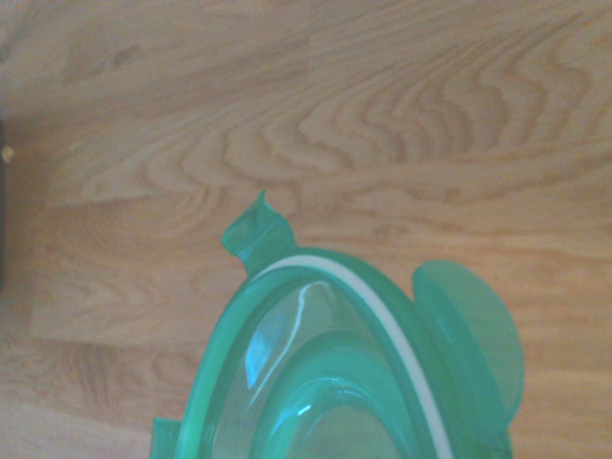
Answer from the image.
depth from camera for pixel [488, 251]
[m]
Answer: Roughly 0.230m from the viewpoint.
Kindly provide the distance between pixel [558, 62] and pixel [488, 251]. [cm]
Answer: Estimated: 7.5cm.
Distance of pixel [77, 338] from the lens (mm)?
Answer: Estimated at 387mm.
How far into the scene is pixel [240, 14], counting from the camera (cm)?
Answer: It's about 32.8cm away.
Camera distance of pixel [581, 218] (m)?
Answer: Estimated at 0.211m.
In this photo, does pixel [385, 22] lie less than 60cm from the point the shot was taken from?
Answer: Yes
